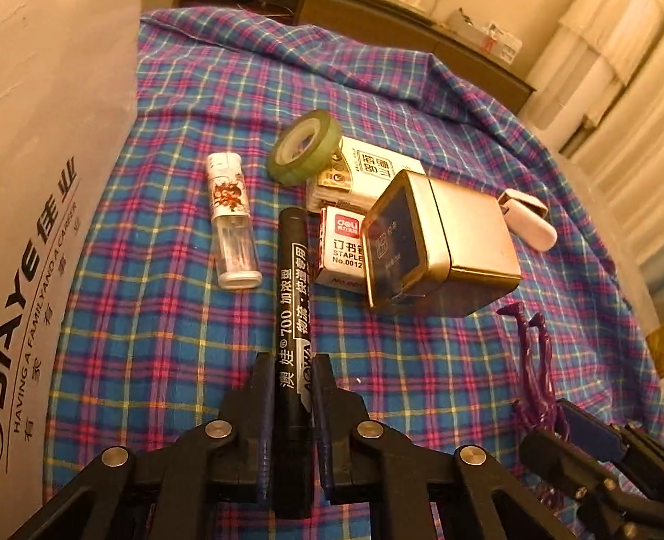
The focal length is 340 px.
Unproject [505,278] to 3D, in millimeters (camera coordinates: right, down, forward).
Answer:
(68, 3, 119)

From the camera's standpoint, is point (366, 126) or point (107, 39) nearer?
point (107, 39)

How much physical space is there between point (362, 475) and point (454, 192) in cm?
10.5

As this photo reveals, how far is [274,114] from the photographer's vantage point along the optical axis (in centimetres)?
22.1

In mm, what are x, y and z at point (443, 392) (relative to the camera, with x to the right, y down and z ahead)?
(55, 58, 149)

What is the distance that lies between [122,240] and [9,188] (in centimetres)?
7.5

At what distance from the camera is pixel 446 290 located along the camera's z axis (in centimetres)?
12.0

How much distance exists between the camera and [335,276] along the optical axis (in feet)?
0.499

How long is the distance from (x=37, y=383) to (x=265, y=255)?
4.41 inches

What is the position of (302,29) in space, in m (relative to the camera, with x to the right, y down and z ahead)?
(-0.024, -0.269, 0.309)

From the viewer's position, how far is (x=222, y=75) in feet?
0.735

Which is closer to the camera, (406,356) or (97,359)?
(97,359)

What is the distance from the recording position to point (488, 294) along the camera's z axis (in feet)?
0.417

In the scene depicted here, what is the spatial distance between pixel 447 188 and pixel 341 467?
105 millimetres

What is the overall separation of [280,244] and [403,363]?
0.256ft

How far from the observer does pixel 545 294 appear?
0.229 m

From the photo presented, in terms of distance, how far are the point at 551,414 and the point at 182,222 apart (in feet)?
0.683

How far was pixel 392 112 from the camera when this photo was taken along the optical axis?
282 millimetres

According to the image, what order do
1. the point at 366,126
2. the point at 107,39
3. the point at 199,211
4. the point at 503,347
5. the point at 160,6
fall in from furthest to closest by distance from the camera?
the point at 160,6 → the point at 366,126 → the point at 503,347 → the point at 199,211 → the point at 107,39

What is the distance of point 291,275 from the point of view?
0.138 metres

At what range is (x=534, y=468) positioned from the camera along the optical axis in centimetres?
10.9

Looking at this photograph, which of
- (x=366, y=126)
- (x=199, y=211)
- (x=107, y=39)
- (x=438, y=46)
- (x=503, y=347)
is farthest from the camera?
(x=438, y=46)

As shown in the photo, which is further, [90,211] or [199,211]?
[199,211]
